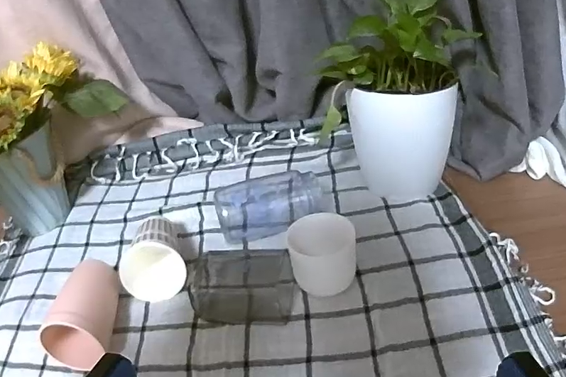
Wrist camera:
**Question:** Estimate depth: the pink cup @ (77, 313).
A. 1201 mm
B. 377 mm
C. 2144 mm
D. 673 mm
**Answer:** B

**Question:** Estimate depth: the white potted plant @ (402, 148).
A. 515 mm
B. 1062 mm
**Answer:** A

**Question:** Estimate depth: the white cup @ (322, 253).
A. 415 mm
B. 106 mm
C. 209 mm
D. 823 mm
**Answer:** A

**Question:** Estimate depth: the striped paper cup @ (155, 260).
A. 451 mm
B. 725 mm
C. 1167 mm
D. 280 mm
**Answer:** A

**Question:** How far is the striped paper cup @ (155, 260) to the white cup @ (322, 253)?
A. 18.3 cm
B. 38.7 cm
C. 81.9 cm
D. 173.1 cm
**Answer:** A

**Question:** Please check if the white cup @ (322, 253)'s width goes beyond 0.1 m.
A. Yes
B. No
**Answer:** B

